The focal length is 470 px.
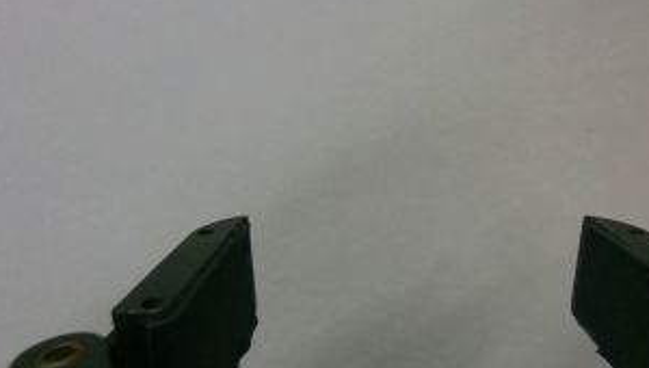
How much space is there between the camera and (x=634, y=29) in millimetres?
177

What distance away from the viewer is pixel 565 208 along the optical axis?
14.0 cm

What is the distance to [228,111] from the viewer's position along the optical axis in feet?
0.60

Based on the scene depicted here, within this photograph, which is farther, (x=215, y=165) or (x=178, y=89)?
(x=178, y=89)

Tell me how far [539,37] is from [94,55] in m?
0.18

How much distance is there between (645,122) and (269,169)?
5.20 inches

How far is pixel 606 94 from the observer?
16.2 cm

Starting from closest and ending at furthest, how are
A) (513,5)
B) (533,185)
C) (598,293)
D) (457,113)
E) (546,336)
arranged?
1. (598,293)
2. (546,336)
3. (533,185)
4. (457,113)
5. (513,5)

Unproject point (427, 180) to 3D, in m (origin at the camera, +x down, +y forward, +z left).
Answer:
(-0.001, 0.154, -0.034)

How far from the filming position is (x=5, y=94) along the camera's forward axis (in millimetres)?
208

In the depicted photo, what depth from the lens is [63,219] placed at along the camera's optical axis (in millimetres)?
169

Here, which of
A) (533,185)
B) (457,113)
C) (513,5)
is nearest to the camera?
(533,185)

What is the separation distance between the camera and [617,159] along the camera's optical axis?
14.6 centimetres

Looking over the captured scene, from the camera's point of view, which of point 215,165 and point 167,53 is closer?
point 215,165

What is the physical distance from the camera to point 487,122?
0.533 feet

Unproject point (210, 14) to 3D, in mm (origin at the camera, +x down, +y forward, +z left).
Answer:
(-74, 217, 49)

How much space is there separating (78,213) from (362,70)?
0.11m

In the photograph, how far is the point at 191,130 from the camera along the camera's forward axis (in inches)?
7.15

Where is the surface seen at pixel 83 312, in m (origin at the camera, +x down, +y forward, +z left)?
(0.039, 0.149, 0.072)

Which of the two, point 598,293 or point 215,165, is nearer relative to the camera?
point 598,293

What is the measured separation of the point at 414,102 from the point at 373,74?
21 mm

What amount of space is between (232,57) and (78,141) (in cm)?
6.6
